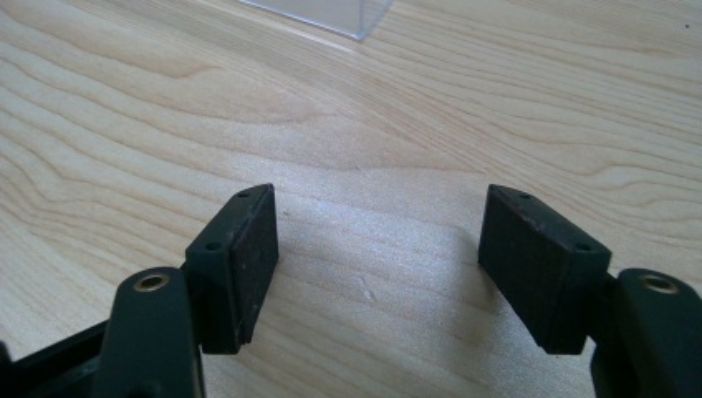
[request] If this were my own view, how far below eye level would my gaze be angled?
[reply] 61 degrees
